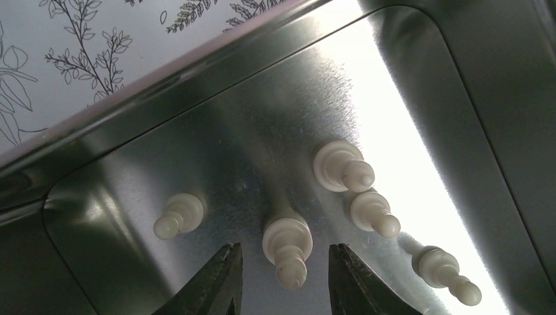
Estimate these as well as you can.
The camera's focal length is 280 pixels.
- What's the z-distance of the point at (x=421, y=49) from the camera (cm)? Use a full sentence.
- In this image, the depth of the point at (x=421, y=49) is roughly 11.1 centimeters.
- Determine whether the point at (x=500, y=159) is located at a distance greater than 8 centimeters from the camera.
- Yep.
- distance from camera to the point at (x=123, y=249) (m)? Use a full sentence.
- Seen from the camera, the point at (x=123, y=249) lies at a depth of 0.120 meters.
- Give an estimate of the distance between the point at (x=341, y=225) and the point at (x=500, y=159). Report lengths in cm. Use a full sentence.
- The vector from the point at (x=341, y=225) to the point at (x=500, y=159) has a length of 7.1 centimeters.
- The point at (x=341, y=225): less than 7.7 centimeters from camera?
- Nope.
